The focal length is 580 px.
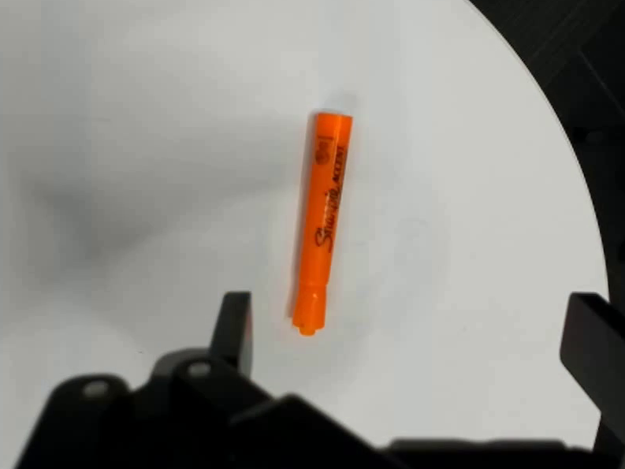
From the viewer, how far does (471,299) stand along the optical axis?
360mm

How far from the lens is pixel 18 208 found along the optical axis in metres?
0.270

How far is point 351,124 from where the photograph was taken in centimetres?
30.5

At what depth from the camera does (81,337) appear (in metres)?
0.293

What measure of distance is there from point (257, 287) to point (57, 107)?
0.133 metres

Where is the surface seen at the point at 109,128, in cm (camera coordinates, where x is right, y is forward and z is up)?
(-9.7, 27.5, 5.0)

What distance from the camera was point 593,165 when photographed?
4.323 feet

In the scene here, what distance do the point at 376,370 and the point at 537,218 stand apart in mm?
137

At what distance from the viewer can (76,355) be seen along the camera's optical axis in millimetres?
294

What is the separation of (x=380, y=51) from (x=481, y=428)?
9.96 inches

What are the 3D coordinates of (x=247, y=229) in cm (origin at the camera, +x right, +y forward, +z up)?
(-3.4, 30.7, 0.2)

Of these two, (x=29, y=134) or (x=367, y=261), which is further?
(x=367, y=261)

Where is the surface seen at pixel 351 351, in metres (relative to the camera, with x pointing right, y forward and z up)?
(0.023, 0.343, -0.070)

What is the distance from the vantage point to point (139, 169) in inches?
11.13

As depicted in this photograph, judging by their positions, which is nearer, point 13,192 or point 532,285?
point 13,192

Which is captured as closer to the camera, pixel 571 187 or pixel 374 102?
pixel 374 102

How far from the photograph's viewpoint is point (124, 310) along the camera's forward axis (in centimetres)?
29.7

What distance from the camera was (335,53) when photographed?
0.300 m

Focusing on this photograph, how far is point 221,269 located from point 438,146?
0.139 m

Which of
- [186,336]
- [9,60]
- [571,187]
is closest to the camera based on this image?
[9,60]

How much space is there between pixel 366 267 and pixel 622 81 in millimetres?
1201

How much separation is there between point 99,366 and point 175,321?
0.149ft

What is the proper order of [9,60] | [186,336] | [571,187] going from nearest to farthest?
[9,60]
[186,336]
[571,187]
